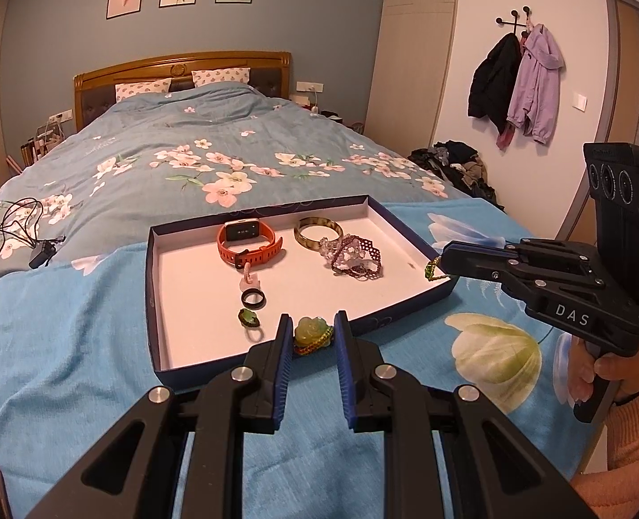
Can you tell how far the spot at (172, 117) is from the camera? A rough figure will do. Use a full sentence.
The distance from the camera to the spot at (172, 117) is 42 inches.
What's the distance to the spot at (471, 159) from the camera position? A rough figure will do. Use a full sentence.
The distance between the lens and the spot at (471, 159) is 58 inches.
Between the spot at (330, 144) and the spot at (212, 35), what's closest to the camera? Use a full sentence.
The nearer to the camera, of the spot at (330, 144) and the spot at (212, 35), is the spot at (330, 144).
